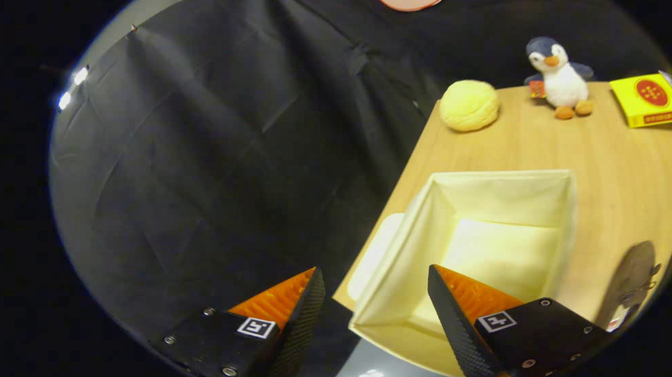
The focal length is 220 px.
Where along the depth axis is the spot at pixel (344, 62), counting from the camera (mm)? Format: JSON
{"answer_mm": 801}
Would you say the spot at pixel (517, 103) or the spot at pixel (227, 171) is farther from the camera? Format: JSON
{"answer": "spot at pixel (227, 171)"}
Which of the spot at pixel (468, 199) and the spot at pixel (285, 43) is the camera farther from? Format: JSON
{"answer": "spot at pixel (285, 43)"}
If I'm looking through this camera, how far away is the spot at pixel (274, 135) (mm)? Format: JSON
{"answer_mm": 721}
